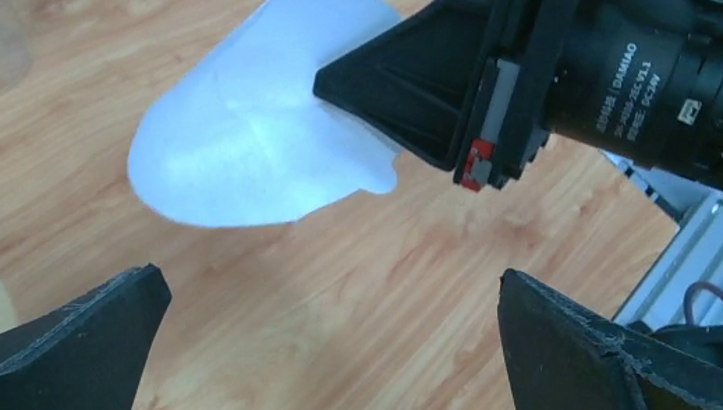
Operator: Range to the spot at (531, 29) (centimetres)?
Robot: 20.3 centimetres.
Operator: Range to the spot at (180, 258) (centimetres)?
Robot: 46.4 centimetres.
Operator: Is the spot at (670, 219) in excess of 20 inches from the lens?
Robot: Yes.
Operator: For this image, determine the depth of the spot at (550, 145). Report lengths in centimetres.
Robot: 64.0 centimetres.
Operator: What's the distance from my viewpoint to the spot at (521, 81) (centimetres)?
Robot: 19.7 centimetres.
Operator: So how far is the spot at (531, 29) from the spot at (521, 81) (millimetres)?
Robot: 20 millimetres.
